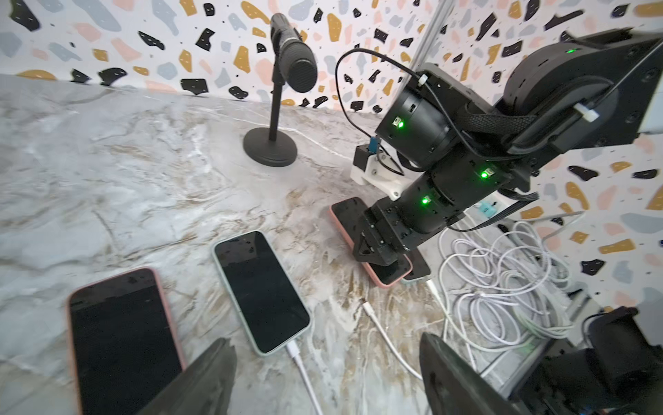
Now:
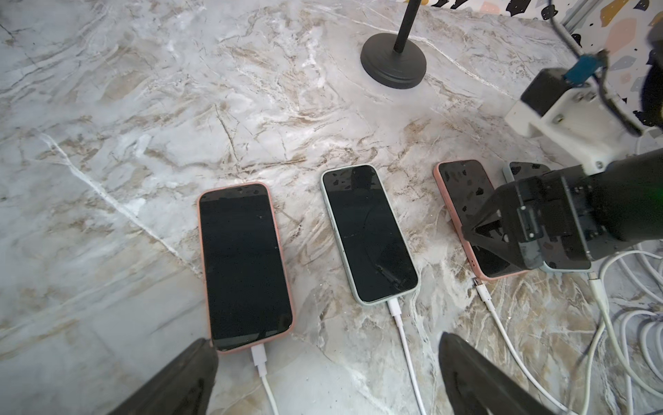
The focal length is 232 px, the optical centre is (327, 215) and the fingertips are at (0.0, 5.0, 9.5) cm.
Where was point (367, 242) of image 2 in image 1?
[262, 298]
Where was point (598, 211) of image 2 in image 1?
[404, 220]
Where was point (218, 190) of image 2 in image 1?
[93, 284]
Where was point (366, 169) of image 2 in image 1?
[254, 235]
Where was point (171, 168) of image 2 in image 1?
[28, 273]
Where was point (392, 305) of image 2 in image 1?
[290, 348]
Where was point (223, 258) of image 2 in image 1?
[100, 357]
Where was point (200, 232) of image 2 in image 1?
[70, 336]
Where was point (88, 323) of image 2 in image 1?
out of view
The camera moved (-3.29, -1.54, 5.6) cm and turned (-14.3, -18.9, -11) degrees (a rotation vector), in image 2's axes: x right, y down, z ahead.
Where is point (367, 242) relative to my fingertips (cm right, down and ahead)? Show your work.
Match in image 1: (262, 298)
Lens distortion: small
Without the rotation = (262, 298) rotated by (14.3, 18.9, 11) degrees = (333, 229)
Disparity in x = 333 - 367 = -34 px
Pixels from centre = 333 - 327 = 6 px
Depth = (focal length * move right - pixels from centre * move ahead) / disparity = (232 * (-3.29) - 6 * 5.6) / (-34) = (-763.28 - 33.6) / (-34) = -796.88 / (-34) = 23.4 cm
Right of the camera ≈ 4.1 cm
Down from the camera ≈ 2.5 cm
From the fingertips = (right, down, depth) - fingertips = (4.1, 2.5, 23.4) - (0.0, 5.0, 9.5) = (4.1, -2.5, 13.9) cm
Would the fingertips close on that exact spot? no
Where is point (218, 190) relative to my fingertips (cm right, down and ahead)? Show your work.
Match in image 1: (93, 284)
Lens distortion: small
Without the rotation = (93, 284) rotated by (14.3, 18.9, 11) degrees = (213, 187)
Disparity in x = 213 - 218 = -5 px, too small to triangulate
Estimated depth ≈ 23.5 cm
Right of the camera = (x - centre x) * depth / focal length = (218 - 327) * 23.5 / 232 = -11.0 cm
Down from the camera = (y - centre y) * depth / focal length = (190 - 215) * 23.5 / 232 = -2.5 cm
From the fingertips = (right, down, depth) - fingertips = (-11.0, -2.5, 23.5) - (0.0, 5.0, 9.5) = (-11.0, -7.5, 14.0) cm
Would the fingertips close on that exact spot? no
